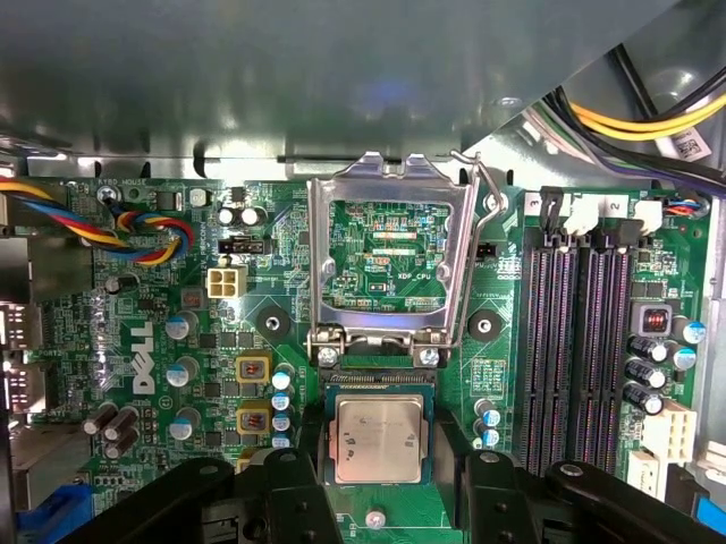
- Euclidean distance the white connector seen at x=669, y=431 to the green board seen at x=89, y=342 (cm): 20.8
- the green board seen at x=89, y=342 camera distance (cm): 15.8
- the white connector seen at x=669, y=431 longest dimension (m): 0.022
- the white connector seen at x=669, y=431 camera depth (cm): 15.7
